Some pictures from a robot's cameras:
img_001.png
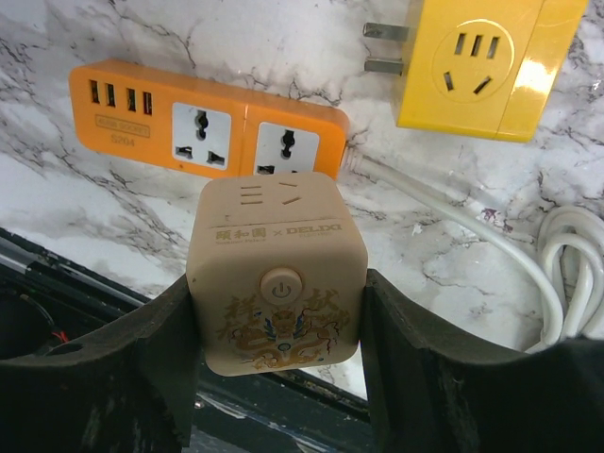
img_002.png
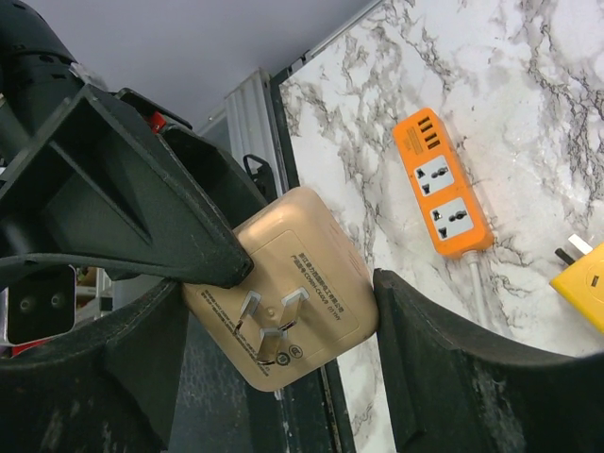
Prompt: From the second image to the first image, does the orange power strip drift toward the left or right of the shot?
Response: left

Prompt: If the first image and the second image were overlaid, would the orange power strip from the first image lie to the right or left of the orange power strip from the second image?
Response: left

